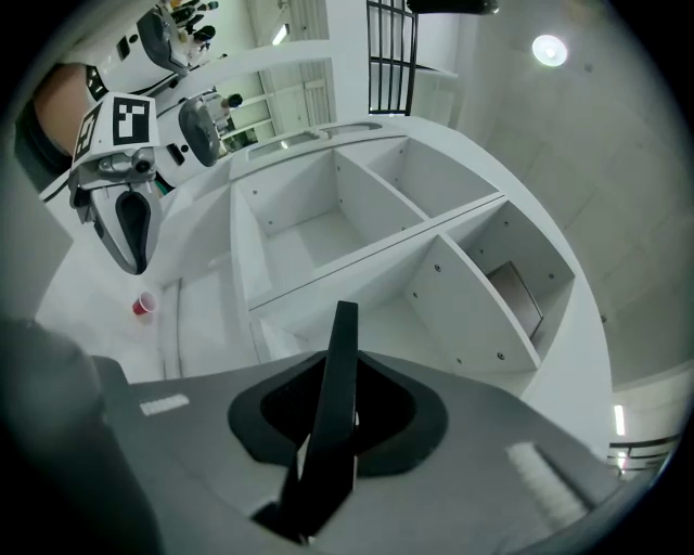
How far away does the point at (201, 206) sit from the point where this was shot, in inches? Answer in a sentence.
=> Looking through the camera, the point at (201, 206) is about 14.8 in away.
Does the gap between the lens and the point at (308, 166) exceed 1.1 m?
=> No
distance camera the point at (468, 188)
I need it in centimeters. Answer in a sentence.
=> The point at (468, 188) lies at roughly 39.8 cm from the camera.
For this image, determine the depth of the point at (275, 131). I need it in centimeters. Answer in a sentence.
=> Relative to the camera, the point at (275, 131) sits at a depth of 278.8 cm.
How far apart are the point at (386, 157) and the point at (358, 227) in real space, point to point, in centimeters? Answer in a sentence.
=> The vector from the point at (386, 157) to the point at (358, 227) has a length of 31.2 cm.
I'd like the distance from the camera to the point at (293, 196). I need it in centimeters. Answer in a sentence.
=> Looking through the camera, the point at (293, 196) is about 51.4 cm away.
